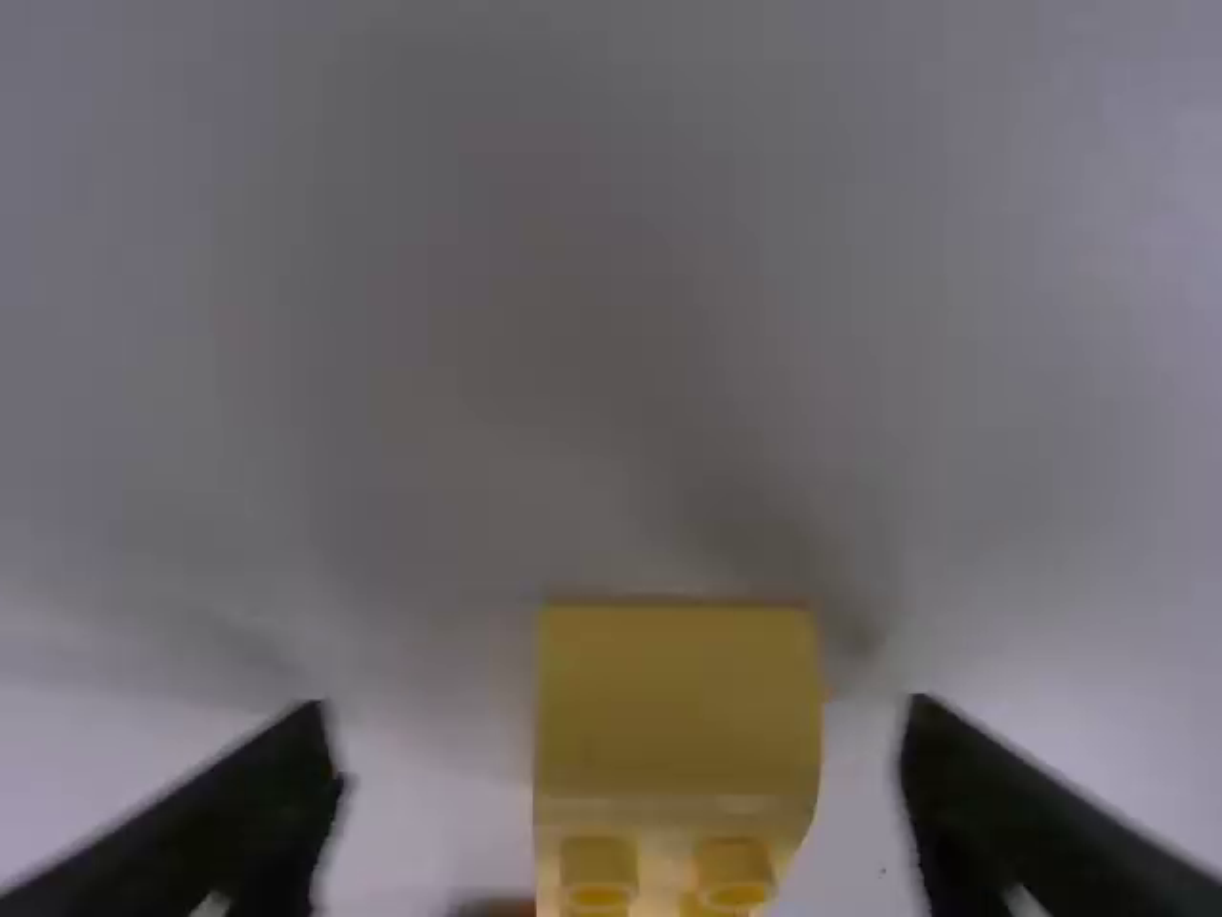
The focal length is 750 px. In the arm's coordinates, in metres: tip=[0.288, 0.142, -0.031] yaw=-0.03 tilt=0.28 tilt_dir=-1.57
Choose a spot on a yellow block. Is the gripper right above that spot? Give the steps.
Yellow block: at (678, 717)
Spot straight below the gripper: (618, 741)
Offset right in the image ~ 0.007 m
Offset up in the image ~ 0.013 m
Image right, in the arm's axes = (cos(yaw), sin(yaw)) = (cos(-0.03), sin(-0.03)) = (1.000, -0.030)
Image up, in the arm's axes = (-sin(yaw), cos(yaw)) = (0.030, 1.000)
Move = offset right * image right + offset up * image up = 0.007 * (1.000, -0.030) + 0.013 * (0.030, 1.000) = (0.007, 0.013) m
Target = tip + move = (0.288, 0.142) + (0.007, 0.013) = (0.295, 0.155) m
Distance to move = sqrt(0.007**2 + 0.013**2) = 0.015 m
Lined up (within 0.02 m)? 0.015 < 0.02, so yes
